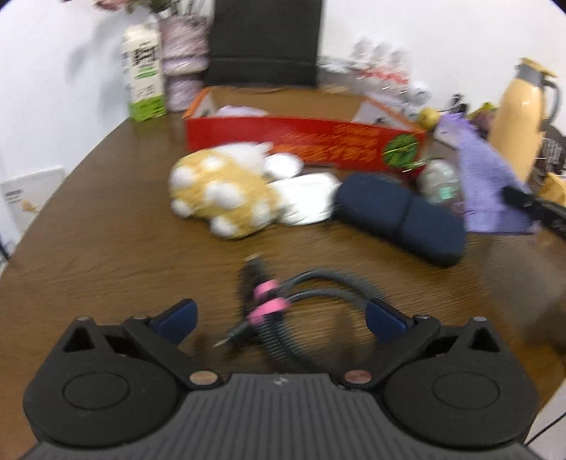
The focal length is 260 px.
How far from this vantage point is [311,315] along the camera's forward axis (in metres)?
0.173

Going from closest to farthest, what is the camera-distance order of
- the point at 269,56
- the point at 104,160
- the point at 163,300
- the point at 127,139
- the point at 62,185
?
the point at 163,300
the point at 62,185
the point at 104,160
the point at 127,139
the point at 269,56

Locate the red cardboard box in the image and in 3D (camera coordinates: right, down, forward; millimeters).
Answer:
[301,141], at (24, -114, 304)

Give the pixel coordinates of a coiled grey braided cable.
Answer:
(318, 283)

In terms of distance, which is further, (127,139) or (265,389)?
(127,139)

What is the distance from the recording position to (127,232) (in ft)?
0.723

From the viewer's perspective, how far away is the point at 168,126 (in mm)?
459

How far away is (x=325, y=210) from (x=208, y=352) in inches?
6.26

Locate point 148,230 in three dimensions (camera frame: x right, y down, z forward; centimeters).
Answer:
(-12.4, -0.5, 22.5)

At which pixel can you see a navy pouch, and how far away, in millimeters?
(399, 216), 216 millimeters

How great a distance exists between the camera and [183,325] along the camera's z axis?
0.380ft

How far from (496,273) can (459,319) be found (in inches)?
3.95

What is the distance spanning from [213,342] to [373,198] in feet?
0.582

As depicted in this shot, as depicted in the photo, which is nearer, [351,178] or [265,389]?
[265,389]

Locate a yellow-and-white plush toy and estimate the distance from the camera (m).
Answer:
(219, 195), 0.190 m

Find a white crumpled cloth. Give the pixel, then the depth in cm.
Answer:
[307,197], 24.3 cm

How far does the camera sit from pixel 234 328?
0.497 ft

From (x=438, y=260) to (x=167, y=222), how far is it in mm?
253

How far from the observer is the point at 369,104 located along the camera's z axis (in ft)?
1.518

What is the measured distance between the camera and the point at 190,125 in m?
0.270

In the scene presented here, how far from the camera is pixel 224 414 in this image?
4.6 cm

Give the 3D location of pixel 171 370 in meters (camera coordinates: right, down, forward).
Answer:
(-0.030, 0.037, 0.061)
